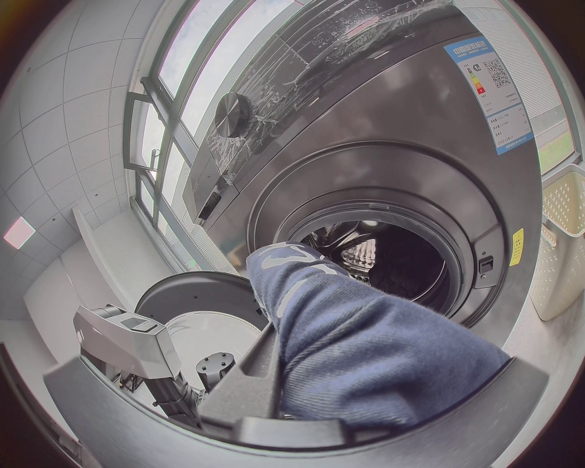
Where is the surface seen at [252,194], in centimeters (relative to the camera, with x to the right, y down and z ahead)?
(-6.1, -6.0, 23.3)

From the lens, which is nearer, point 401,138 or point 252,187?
point 401,138

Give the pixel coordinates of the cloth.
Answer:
(365, 353)

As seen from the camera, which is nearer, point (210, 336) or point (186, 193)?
point (210, 336)

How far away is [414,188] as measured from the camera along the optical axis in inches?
5.30

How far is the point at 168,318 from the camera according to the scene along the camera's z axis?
0.886ft

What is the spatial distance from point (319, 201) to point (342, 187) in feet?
0.12

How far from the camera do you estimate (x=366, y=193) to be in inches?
6.45

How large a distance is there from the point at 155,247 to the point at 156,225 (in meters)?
0.49

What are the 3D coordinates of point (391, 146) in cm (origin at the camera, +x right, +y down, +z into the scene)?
(9.4, -8.2, 12.2)

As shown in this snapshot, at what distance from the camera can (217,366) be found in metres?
0.16

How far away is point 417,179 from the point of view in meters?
0.13

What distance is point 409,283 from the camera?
33.8 cm

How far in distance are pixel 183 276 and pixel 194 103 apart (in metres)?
1.57

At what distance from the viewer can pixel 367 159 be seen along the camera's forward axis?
142 millimetres

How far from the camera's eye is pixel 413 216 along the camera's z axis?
14.7cm

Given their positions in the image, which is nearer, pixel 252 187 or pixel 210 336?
pixel 252 187

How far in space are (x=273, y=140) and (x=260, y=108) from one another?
0.134ft
